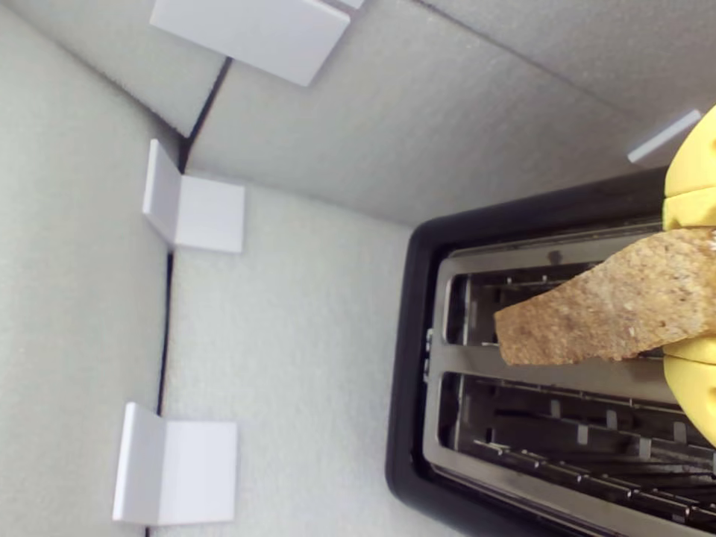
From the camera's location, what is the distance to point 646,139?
439 mm

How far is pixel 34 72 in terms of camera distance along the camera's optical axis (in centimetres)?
36.0

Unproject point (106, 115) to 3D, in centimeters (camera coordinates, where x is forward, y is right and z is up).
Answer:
(40.9, -18.1, 11.0)

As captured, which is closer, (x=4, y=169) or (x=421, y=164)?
(x=4, y=169)

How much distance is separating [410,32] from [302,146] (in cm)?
14.7

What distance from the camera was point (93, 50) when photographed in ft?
1.284

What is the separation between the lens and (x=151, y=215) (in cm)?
43.0

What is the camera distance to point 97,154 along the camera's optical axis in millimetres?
392

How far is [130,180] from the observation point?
421mm

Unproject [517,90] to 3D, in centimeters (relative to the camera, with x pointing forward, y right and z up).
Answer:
(39.9, 11.4, 12.7)

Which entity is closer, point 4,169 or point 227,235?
point 4,169

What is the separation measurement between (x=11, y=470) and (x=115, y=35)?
277 mm

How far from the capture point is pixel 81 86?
0.394 metres

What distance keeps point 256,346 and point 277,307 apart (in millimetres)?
40

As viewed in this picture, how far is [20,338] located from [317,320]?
24.3 cm

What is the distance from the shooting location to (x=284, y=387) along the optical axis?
1.510 feet

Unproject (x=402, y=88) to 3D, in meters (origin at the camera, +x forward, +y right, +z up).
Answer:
(0.404, 0.032, 0.130)

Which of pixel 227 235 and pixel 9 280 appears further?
pixel 227 235

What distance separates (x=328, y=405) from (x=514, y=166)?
0.262m

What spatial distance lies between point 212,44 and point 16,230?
0.564ft

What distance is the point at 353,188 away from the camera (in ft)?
1.715
